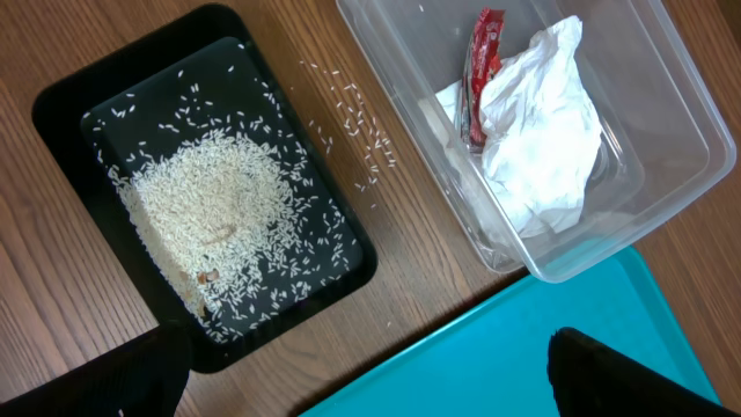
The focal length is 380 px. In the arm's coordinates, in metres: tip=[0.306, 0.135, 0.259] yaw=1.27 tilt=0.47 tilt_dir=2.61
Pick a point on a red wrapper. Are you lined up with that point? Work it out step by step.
Red wrapper: at (482, 61)
Spot straight below the gripper: (340, 246)
Gap right in the image ≈ 0.127 m
Gap up in the image ≈ 0.170 m
Image right, in the arm's axes = (cos(yaw), sin(yaw)) = (cos(1.27), sin(1.27)) = (0.296, 0.955)
Image up, in the arm's axes = (-sin(yaw), cos(yaw)) = (-0.955, 0.296)
Move = gap right × image right + gap up × image up = 0.127 × (0.296, 0.955) + 0.170 × (-0.955, 0.296) = (-0.125, 0.172) m
Goal = tip + move = (0.306, 0.135) + (-0.125, 0.172) = (0.181, 0.307) m
Distance to move = √((-0.125)² + 0.172²) = 0.213 m
Lined up (within 0.02 m)? 0.213 ≥ 0.02, so no
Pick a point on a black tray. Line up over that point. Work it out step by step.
Black tray: at (124, 74)
Spot straight below the gripper: (340, 246)
Gap right in the image ≈ -0.192 m
Gap up in the image ≈ 0.153 m
Image right, in the arm's axes = (cos(yaw), sin(yaw)) = (cos(1.27), sin(1.27)) = (0.296, 0.955)
Image up, in the arm's axes = (-sin(yaw), cos(yaw)) = (-0.955, 0.296)
Move = gap right × image right + gap up × image up = -0.192 × (0.296, 0.955) + 0.153 × (-0.955, 0.296) = (-0.203, -0.138) m
Goal = tip + move = (0.306, 0.135) + (-0.203, -0.138) = (0.103, -0.003) m
Distance to move = √((-0.203)² + (-0.138)²) = 0.245 m
Lined up before the move (within 0.02 m)? 0.245 ≥ 0.02, so no
